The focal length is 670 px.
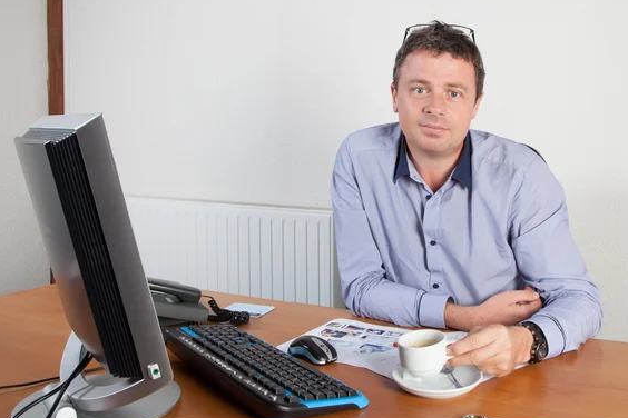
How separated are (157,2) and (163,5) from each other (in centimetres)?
4

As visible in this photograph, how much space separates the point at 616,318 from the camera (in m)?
2.29

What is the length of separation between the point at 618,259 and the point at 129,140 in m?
2.26

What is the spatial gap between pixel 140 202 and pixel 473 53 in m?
1.92

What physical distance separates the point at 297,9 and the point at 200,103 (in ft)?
2.11

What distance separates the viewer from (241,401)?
98cm

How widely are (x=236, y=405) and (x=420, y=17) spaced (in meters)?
1.85

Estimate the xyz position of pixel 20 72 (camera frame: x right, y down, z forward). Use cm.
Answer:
(-144, -67, 327)

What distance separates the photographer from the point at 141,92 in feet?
10.6

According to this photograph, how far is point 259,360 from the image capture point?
1073mm

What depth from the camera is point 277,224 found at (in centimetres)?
280

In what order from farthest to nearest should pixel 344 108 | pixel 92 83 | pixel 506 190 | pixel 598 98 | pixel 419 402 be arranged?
1. pixel 92 83
2. pixel 344 108
3. pixel 598 98
4. pixel 506 190
5. pixel 419 402

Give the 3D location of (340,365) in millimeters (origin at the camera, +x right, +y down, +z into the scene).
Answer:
(46, 272, 1161)

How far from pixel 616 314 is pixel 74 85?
274cm

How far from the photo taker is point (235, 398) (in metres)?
1.00

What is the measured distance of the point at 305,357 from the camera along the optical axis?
3.90 feet

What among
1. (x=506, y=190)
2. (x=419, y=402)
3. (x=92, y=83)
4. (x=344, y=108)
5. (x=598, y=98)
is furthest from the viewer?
(x=92, y=83)

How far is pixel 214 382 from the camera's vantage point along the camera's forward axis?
42.0 inches

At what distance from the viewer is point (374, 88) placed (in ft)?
8.48

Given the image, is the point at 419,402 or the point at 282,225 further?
the point at 282,225

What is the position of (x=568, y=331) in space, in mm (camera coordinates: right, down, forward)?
(472, 228, 1239)

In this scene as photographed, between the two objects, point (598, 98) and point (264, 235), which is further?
point (264, 235)

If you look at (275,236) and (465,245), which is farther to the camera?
(275,236)
